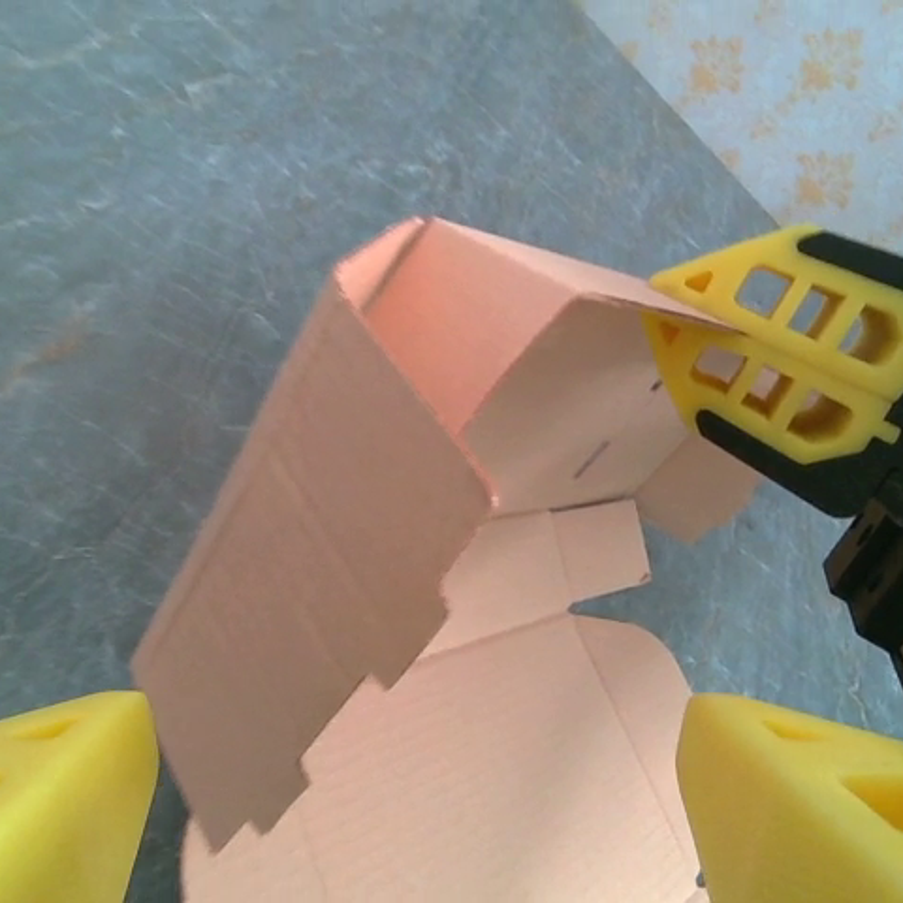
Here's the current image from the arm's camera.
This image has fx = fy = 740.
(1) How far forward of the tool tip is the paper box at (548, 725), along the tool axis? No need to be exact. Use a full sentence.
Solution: The fingertips would draw even with the paper box at (548, 725) after a forward move of 5 in.
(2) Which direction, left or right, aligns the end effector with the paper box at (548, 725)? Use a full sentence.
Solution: Relative to my fingers, the paper box at (548, 725) is on my right.
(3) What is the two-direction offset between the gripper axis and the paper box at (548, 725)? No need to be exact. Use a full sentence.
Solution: To center the paper box at (548, 725) on the tool axis, the gripper moves 2 in to the right and 5 in down.
